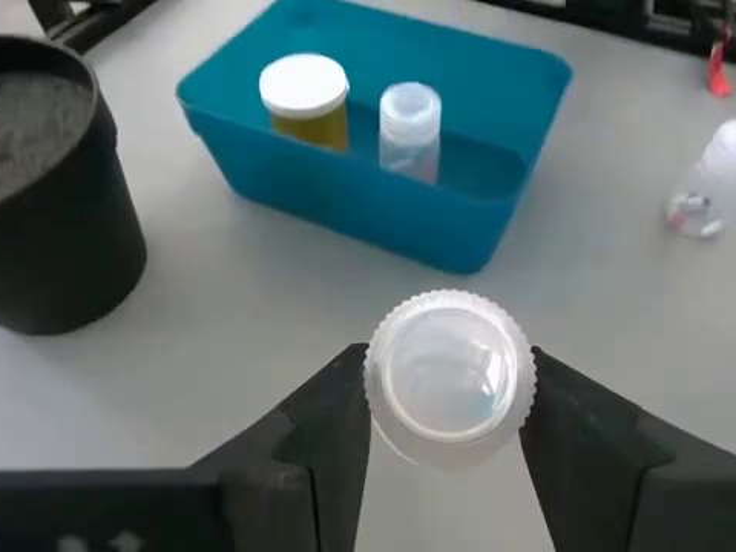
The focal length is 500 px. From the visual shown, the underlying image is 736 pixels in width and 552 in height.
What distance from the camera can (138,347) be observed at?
0.251 m

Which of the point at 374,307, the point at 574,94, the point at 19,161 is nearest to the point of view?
the point at 19,161

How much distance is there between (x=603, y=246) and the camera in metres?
0.276

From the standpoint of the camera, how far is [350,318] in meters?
0.256

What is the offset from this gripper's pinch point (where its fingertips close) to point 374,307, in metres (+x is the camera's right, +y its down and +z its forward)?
(-0.013, -0.004, 0.150)

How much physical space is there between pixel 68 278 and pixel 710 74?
438 millimetres

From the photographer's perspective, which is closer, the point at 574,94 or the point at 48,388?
the point at 48,388

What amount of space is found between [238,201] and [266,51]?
92 millimetres

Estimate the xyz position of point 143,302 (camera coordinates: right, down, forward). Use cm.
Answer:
(-11.7, 1.4, 26.5)

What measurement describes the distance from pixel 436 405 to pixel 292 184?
202 millimetres

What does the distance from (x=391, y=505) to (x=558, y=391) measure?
148 mm

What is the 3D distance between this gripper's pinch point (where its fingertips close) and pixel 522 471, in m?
0.130

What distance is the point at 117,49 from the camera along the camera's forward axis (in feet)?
1.292

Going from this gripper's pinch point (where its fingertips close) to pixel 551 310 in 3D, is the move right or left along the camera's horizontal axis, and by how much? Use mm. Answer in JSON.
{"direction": "right", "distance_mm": 79}

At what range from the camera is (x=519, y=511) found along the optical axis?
0.201 m

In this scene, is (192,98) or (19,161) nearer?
(19,161)

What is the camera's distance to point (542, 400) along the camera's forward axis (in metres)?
0.085

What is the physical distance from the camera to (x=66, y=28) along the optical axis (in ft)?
1.283

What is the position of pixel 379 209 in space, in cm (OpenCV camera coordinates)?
(0.6, -3.3, 25.0)

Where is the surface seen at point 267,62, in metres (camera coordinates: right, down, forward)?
(-0.060, -0.130, 0.305)

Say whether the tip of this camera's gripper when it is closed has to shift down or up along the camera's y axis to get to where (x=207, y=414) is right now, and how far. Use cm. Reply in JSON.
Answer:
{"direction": "down", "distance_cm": 4.3}

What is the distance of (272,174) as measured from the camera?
26.8 centimetres

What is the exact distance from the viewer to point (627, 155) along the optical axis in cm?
31.5

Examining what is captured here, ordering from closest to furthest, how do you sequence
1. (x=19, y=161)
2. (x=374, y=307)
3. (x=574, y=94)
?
1. (x=19, y=161)
2. (x=374, y=307)
3. (x=574, y=94)

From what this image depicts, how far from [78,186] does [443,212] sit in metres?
0.150

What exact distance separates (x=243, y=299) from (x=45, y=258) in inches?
3.49
